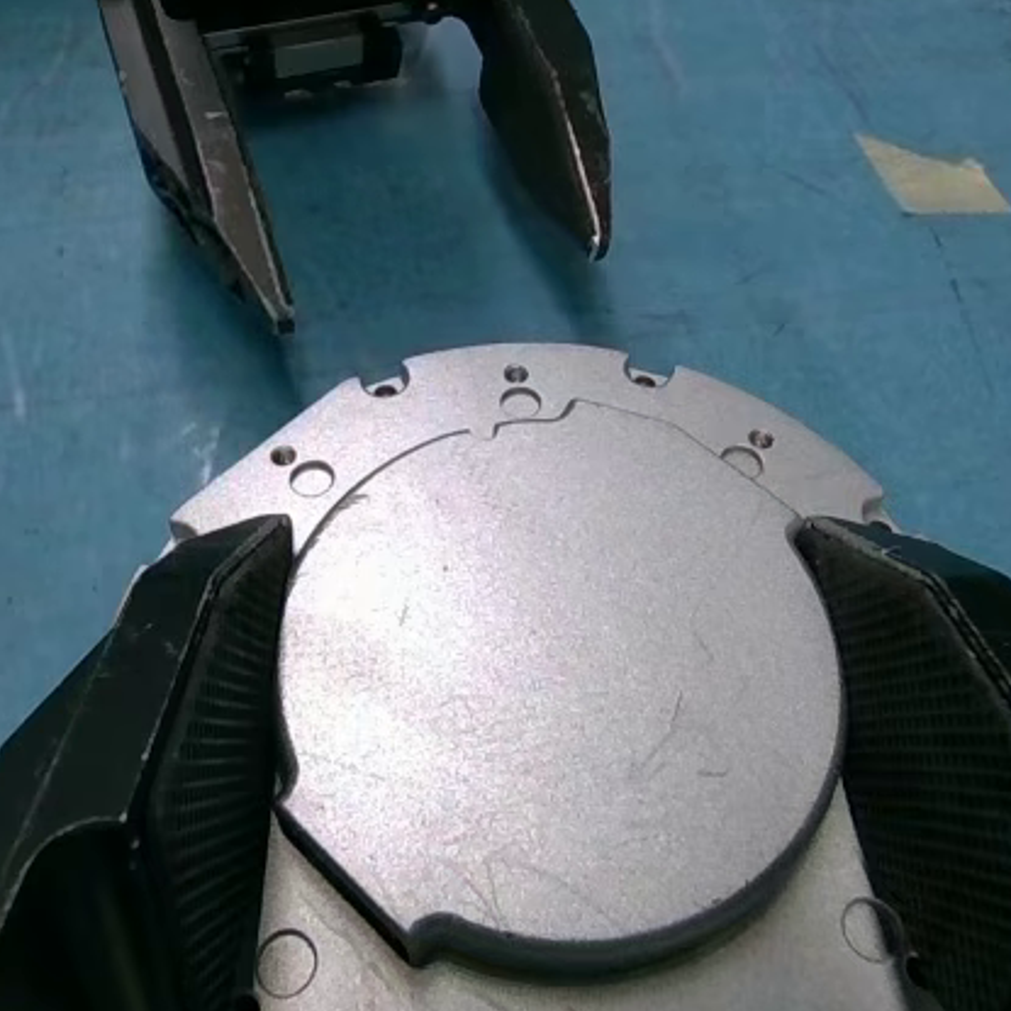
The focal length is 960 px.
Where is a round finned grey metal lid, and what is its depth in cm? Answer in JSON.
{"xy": [563, 695], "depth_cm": 8.6}
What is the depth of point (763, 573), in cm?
9.5
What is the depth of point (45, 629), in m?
0.14
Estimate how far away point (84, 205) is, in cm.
19.0
